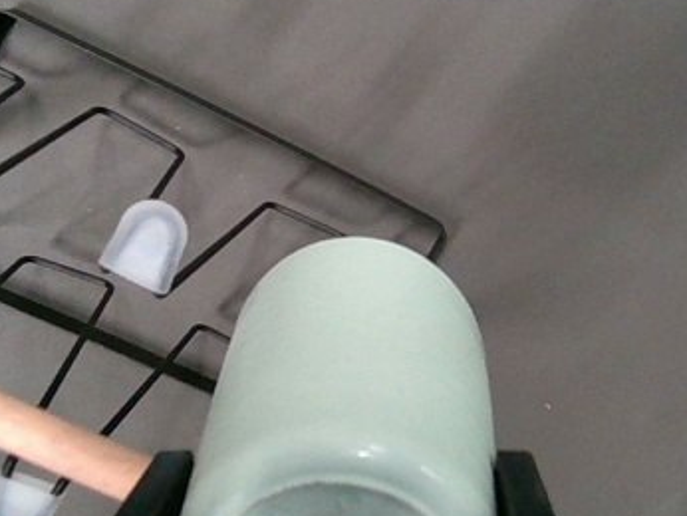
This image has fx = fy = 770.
[request] Which is at less depth: the spot at (84, 513) or the spot at (52, 128)?
[reply] The spot at (52, 128) is the nearer one.
[request] How far is the spot at (455, 108) from me, looking through this camera?
[reply] It's about 0.358 m away.
[request] Tell me how far into the scene the spot at (271, 247) sits, measured from the camera.
[reply] The spot at (271, 247) sits about 0.379 m away.
[request] What's the distance to the spot at (54, 378) from the camera position?
[reply] The camera is 0.399 m from the spot at (54, 378).
[request] Please report the distance between the lens and the spot at (108, 171).
[reply] Looks like 0.365 m.
[request] Tell me the distance between the spot at (52, 128) and the spot at (271, 247).
[reply] approx 0.115 m
[request] Need depth of the spot at (527, 147) from the camera.
[reply] Its depth is about 0.365 m.
